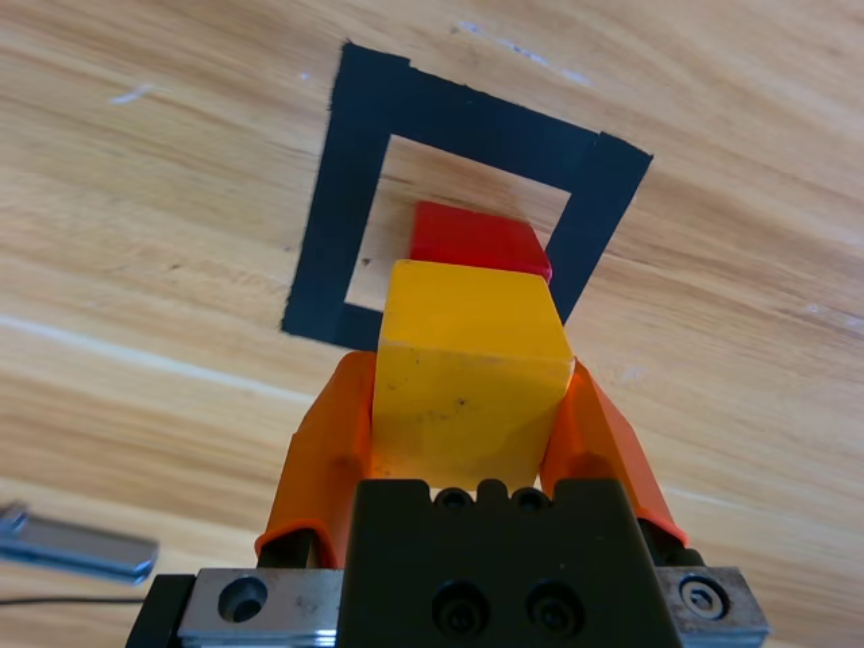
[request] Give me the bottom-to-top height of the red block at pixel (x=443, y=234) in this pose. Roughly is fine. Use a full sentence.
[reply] In this pose, the height of the red block at pixel (x=443, y=234) is 4 cm.
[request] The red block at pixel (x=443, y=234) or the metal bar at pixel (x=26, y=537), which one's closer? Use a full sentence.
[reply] Of the metal bar at pixel (x=26, y=537) and the red block at pixel (x=443, y=234), the shallower in depth is the red block.
